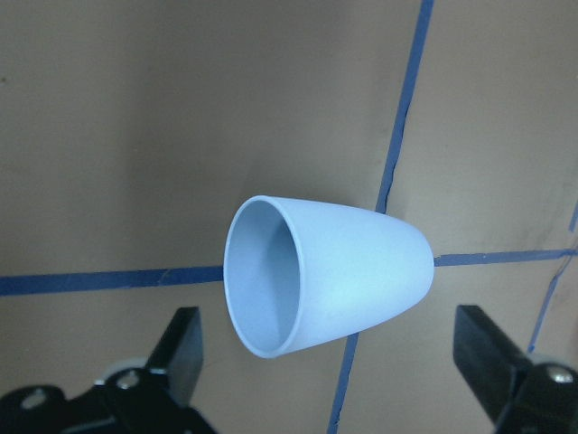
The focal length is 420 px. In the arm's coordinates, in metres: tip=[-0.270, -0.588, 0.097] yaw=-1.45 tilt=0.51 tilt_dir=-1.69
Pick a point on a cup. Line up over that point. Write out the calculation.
Cup: at (318, 271)
Going straight down, the gripper lands at: (300, 293)
Gap right in the picture ≈ 0.011 m
Gap up in the picture ≈ 0.006 m
Picture right, in the arm's axes = (cos(yaw), sin(yaw)) = (cos(-1.45), sin(-1.45)) = (0.121, -0.993)
Picture up, in the arm's axes = (-sin(yaw), cos(yaw)) = (0.993, 0.121)
Move = gap right × picture right + gap up × picture up = 0.011 × (0.121, -0.993) + 0.006 × (0.993, 0.121) = (0.007, -0.010) m
New position = tip + move = (-0.270, -0.588) + (0.007, -0.010) = (-0.263, -0.598) m
Length of the move = √(0.007² + (-0.010)²) = 0.012 m
Lined up to begin with (within 0.02 m)? 0.012 < 0.02, so yes
